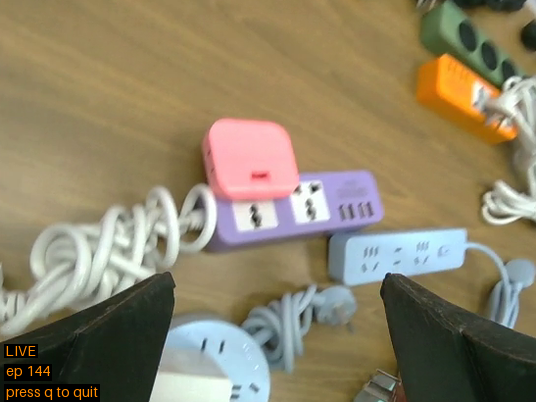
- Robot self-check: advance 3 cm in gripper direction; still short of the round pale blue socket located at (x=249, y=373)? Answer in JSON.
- {"answer": false}
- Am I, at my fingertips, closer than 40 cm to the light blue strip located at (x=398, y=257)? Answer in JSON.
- {"answer": true}
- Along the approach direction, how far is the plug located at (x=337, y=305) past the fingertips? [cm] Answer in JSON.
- {"answer_cm": 8.0}
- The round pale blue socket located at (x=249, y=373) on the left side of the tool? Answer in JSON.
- {"answer": true}
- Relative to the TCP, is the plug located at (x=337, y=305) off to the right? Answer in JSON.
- {"answer": true}
